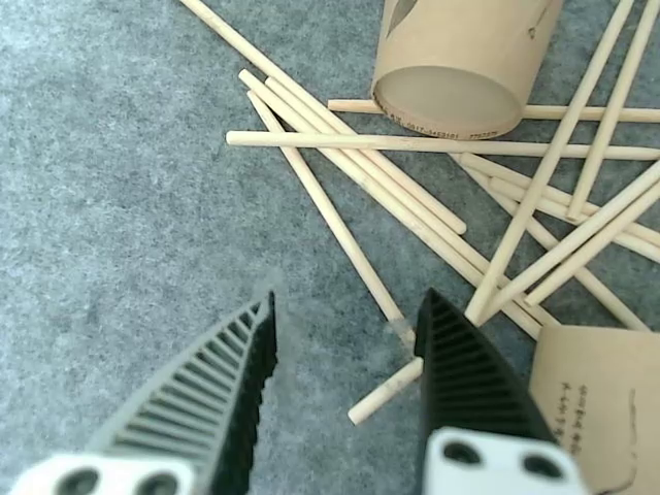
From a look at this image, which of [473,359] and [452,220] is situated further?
[452,220]

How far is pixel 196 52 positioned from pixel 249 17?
25 millimetres

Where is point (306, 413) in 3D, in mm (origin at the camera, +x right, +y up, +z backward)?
(-5, -60, -169)

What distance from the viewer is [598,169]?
0.184 meters

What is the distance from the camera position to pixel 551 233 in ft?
0.589

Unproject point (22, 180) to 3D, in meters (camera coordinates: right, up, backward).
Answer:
(-0.105, 0.023, -0.166)

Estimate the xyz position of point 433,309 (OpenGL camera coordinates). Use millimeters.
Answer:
(30, -17, -124)

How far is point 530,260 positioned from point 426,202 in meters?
0.046

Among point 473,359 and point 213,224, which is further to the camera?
point 213,224

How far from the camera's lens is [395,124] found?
7.08 inches

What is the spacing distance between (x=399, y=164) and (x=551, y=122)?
6.3 cm

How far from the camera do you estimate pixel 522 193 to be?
0.576 ft

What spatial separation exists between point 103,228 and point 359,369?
0.104 meters

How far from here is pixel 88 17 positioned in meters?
0.170

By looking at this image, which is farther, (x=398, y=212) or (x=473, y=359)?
(x=398, y=212)

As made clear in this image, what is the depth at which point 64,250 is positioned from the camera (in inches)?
6.53

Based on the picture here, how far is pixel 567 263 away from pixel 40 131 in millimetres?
196

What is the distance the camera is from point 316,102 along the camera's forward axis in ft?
0.574

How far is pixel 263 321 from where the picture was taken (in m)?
0.118

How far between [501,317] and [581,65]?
0.104 metres

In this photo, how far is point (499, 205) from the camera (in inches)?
7.06
